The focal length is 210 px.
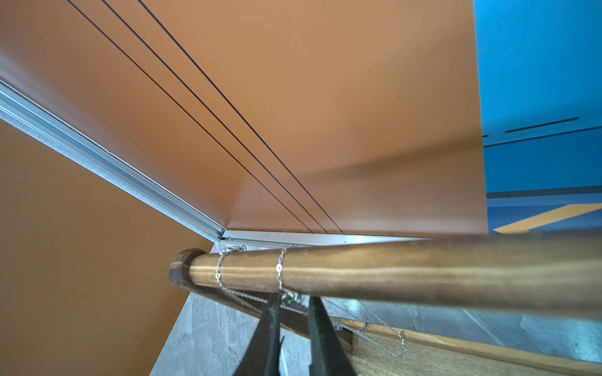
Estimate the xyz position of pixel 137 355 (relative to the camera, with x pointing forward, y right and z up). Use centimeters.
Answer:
(47.6, -35.4, -36.4)

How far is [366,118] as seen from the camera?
0.193m

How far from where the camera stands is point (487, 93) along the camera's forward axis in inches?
5.77

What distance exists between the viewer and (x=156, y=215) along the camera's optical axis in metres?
0.543

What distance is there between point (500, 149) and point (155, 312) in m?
0.689

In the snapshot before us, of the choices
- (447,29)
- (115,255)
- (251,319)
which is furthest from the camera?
(115,255)

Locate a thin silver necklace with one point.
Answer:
(279, 267)

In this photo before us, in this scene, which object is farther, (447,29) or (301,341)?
(301,341)

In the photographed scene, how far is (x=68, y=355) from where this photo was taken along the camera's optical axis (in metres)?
0.403

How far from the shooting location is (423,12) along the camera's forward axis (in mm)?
125

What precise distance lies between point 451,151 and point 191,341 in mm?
552

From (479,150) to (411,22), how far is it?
122mm

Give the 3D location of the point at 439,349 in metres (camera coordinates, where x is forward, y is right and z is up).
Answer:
(0.224, 0.155, -0.165)

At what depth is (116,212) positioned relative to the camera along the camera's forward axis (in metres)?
0.483

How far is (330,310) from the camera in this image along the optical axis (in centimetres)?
31.0

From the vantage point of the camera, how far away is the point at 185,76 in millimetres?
223

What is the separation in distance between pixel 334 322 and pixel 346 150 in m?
0.208

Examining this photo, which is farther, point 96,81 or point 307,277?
point 96,81
